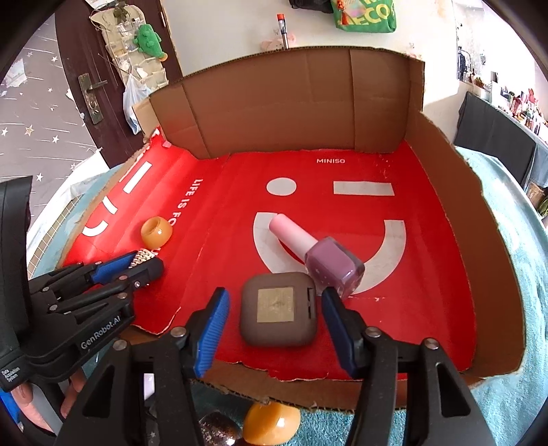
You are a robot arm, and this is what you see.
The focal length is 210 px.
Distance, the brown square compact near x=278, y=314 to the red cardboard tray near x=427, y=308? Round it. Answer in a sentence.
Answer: As the crow flies, the brown square compact near x=278, y=314 to the red cardboard tray near x=427, y=308 is 10 centimetres.
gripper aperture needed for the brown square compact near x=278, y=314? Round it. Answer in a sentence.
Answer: The real-world width of the brown square compact near x=278, y=314 is close to 5 centimetres.
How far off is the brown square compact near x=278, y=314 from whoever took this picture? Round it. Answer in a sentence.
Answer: The distance from the camera to the brown square compact near x=278, y=314 comes out to 12 centimetres.
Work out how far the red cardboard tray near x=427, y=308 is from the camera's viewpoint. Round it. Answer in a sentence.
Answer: Looking through the camera, the red cardboard tray near x=427, y=308 is about 11 centimetres away.
